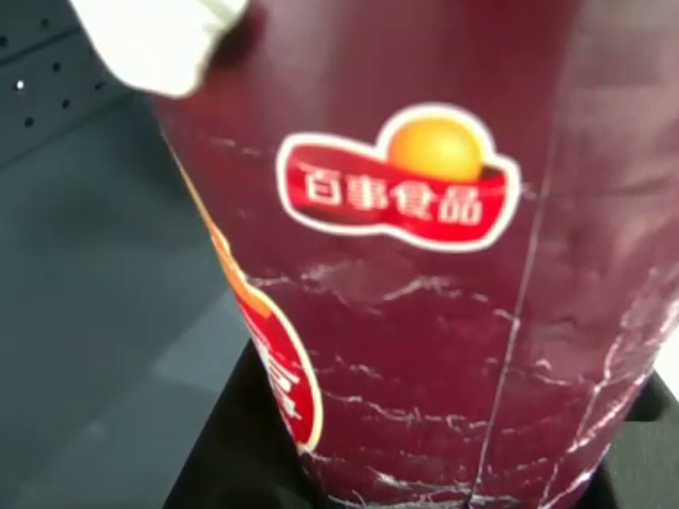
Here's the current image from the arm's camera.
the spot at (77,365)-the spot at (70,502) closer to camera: the spot at (70,502)
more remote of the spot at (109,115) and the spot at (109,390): the spot at (109,115)
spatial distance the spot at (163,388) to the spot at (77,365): 1.6 inches
